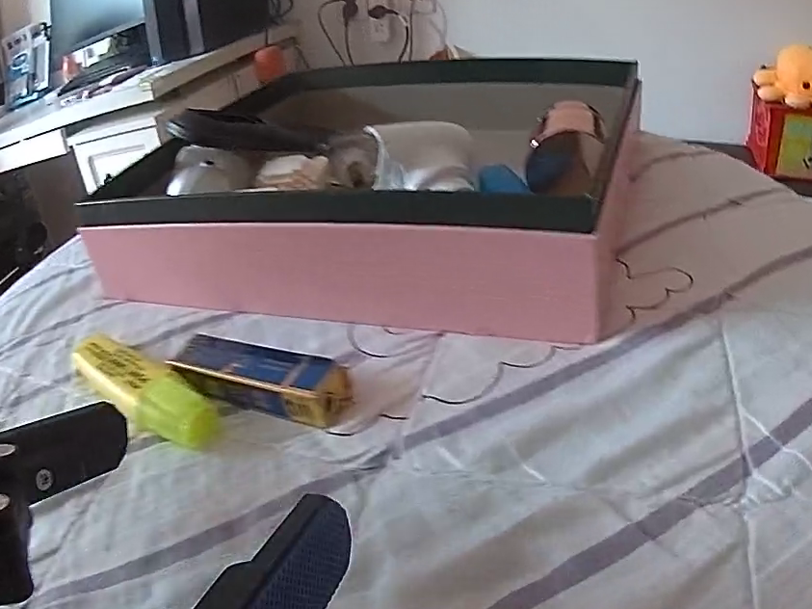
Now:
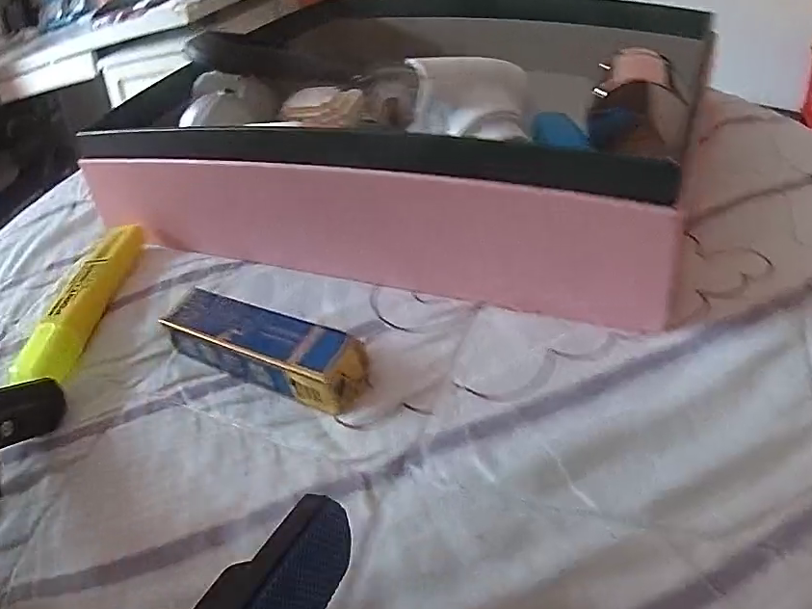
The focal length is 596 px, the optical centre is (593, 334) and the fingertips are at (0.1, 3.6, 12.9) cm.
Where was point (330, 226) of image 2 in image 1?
[310, 275]
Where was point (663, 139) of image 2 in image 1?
[592, 179]
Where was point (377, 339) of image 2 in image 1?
[356, 365]
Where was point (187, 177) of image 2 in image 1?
[179, 239]
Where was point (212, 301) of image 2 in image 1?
[212, 342]
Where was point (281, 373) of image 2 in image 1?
[277, 396]
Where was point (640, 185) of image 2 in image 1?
[563, 220]
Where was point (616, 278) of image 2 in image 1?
[554, 299]
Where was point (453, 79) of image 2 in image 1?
[406, 143]
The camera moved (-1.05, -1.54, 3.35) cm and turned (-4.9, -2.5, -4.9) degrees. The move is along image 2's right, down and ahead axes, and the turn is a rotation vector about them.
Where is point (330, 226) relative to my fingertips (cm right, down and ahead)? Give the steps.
Match in image 1: (310, 275)
Lens distortion: large, but it mostly cancels out here
Without the rotation = (310, 275) rotated by (4.9, 2.5, 4.9) degrees = (346, 202)
Disparity in y = 202 - 226 = -24 px
Pixels from centre = 202 - 334 = -132 px
Depth = (focal length · move down - pixels from centre · move ahead) / disparity = (596 · (-1.54) - (-132) · 3.35) / (-24) = (-917.84 - (-442.2)) / (-24) = -475.64 / (-24) = 19.8 cm
Right of the camera ≈ -9.5 cm
Down from the camera ≈ -3.9 cm
From the fingertips = (right, down, depth) - fingertips = (-9.5, -3.9, 19.8) - (0.1, 3.6, 12.9) = (-9.6, -7.5, 6.9) cm
Between the fingers? no
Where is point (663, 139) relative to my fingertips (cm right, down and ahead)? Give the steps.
Match in image 1: (592, 179)
Lens distortion: small
Without the rotation = (592, 179) rotated by (4.9, 2.5, 4.9) degrees = (634, 125)
Disparity in x = 634 - 663 = -29 px
Pixels from centre = 634 - 593 = 41 px
Depth = (focal length · move right - pixels from centre · move ahead) / disparity = (596 · (-1.05) - 41 · 3.35) / (-29) = (-625.8 - 137.35) / (-29) = -763.15 / (-29) = 26.3 cm
Right of the camera ≈ 3.2 cm
Down from the camera ≈ -9.0 cm
From the fingertips = (right, down, depth) - fingertips = (3.2, -9.0, 26.3) - (0.1, 3.6, 12.9) = (3.1, -12.6, 13.4) cm
Between the fingers? no
